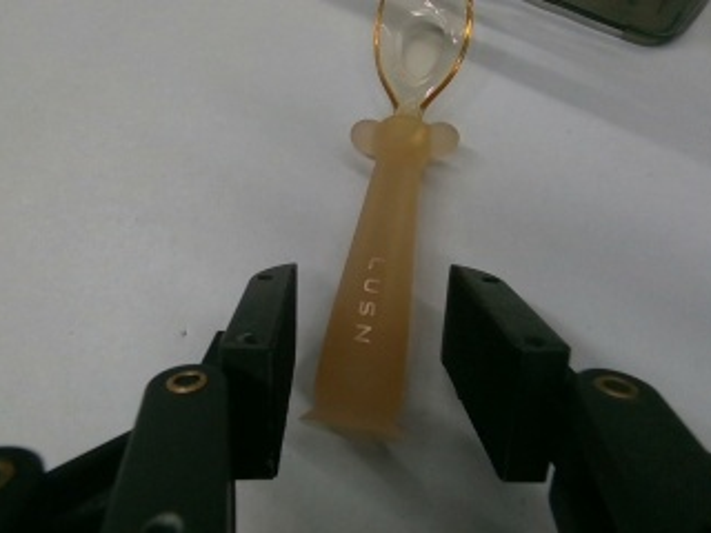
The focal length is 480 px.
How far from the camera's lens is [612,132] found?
0.430 feet

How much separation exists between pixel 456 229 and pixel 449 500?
2.42 inches

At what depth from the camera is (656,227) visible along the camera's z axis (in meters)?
0.121

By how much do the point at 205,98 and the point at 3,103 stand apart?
0.064 m

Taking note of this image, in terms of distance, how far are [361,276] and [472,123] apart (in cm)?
6.0

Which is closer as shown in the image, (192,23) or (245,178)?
(245,178)

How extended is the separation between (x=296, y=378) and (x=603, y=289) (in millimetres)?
73

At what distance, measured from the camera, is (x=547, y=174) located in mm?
127

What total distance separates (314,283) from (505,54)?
0.292 ft

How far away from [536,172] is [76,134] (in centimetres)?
12.9

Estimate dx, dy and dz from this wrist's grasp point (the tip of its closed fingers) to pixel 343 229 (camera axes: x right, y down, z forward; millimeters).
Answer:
(-5, -16, 8)

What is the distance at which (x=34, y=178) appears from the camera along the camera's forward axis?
0.428 feet

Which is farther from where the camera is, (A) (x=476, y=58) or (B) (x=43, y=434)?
(A) (x=476, y=58)

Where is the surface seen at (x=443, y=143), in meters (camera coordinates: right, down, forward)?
(0.022, -0.031, 0.125)

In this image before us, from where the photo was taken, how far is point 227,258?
0.119 m

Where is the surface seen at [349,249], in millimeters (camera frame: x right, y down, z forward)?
(-1, -4, 112)

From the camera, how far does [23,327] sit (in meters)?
0.113

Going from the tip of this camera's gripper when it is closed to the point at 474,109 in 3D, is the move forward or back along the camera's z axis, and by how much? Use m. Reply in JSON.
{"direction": "forward", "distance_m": 0.023}

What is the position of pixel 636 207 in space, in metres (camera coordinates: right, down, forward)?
(0.069, -0.014, 0.123)

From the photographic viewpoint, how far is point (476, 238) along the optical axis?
0.121 metres

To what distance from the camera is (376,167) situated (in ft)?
0.399

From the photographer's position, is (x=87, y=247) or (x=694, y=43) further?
(x=694, y=43)

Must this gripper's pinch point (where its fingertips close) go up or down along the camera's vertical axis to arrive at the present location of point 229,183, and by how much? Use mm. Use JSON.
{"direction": "up", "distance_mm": 29}

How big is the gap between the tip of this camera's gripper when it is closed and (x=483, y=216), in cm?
3.7

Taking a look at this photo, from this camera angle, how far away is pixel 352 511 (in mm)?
97

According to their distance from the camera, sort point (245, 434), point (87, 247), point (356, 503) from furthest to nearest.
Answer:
point (87, 247), point (356, 503), point (245, 434)

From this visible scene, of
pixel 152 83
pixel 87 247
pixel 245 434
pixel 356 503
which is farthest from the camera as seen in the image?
pixel 152 83
